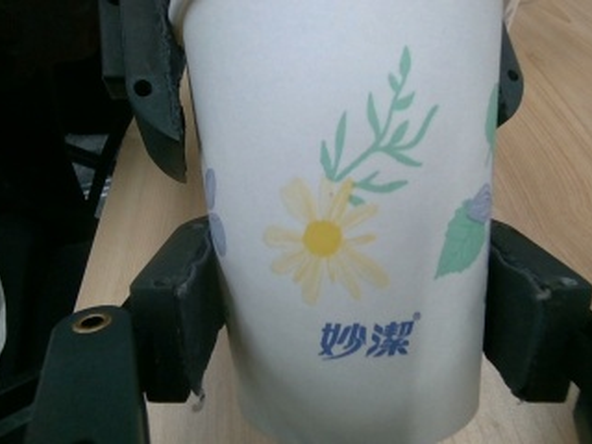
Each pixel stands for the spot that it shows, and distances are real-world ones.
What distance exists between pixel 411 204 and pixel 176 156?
8.9cm

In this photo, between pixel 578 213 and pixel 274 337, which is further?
pixel 578 213

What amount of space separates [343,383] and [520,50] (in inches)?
14.29

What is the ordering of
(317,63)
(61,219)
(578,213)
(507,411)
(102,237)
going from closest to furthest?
(317,63) < (507,411) < (578,213) < (102,237) < (61,219)

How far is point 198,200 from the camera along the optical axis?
28.2 centimetres

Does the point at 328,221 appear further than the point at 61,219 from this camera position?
No

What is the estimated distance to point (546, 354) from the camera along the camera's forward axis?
0.062 m

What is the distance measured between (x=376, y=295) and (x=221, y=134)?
0.035 metres

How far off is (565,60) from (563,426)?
281mm

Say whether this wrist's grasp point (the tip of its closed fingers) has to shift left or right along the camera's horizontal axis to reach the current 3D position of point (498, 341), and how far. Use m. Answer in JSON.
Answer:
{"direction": "right", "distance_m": 0.025}

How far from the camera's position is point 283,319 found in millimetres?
65

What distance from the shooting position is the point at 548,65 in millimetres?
309

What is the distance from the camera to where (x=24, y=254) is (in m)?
0.302

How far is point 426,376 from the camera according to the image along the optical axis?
2.57 inches

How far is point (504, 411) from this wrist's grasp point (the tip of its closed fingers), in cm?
11.6

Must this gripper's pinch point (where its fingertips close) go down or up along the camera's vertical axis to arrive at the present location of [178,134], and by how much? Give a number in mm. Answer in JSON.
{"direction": "up", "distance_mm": 33}

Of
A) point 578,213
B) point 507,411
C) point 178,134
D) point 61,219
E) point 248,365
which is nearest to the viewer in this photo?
point 248,365

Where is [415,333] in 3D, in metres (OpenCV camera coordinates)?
(0.019, 0.018, 0.063)

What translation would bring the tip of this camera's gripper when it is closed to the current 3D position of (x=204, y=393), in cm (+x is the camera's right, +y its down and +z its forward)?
(-5.6, 7.5, 8.1)

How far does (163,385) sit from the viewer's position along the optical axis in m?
0.066

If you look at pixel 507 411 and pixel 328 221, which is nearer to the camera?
pixel 328 221

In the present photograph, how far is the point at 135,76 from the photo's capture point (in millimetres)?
118

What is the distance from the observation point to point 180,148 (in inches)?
4.88

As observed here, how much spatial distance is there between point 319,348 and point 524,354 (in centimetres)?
3.4

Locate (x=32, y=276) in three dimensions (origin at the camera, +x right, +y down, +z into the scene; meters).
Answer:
(-0.190, 0.039, 0.294)

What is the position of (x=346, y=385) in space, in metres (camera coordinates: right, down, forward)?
(0.008, 0.026, 0.064)

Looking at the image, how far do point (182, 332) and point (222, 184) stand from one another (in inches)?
0.95
